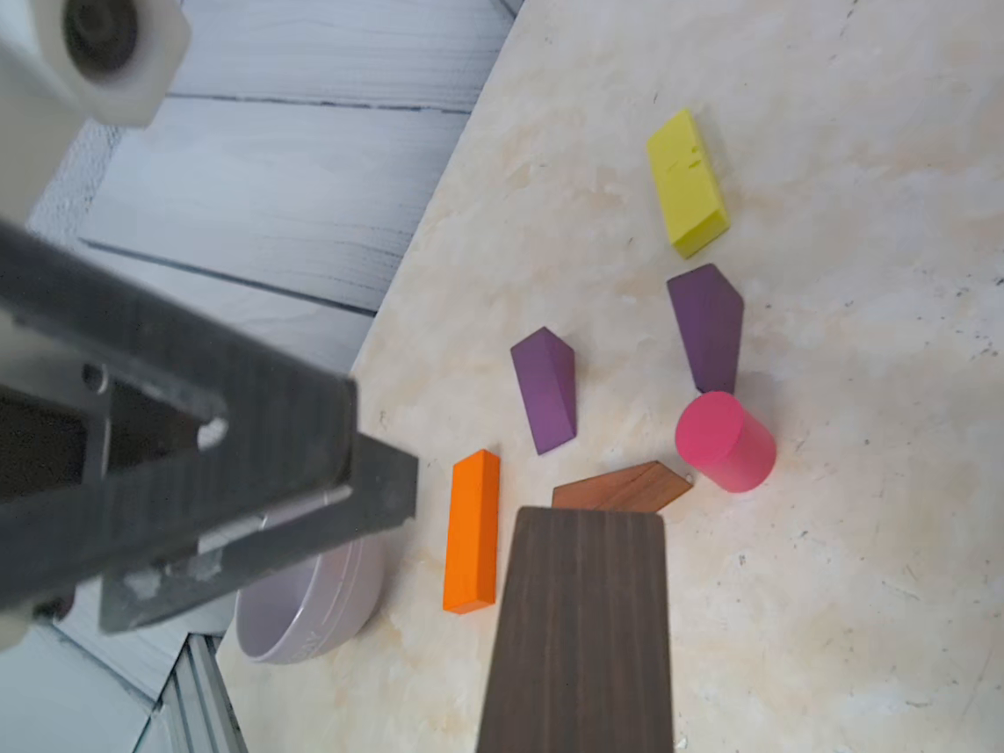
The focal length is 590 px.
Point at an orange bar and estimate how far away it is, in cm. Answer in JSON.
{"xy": [471, 531], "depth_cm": 33.6}
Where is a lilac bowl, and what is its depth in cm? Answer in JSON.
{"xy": [308, 604], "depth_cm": 33.6}
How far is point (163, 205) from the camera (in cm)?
55.5
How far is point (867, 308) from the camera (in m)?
0.23
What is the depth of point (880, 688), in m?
0.19
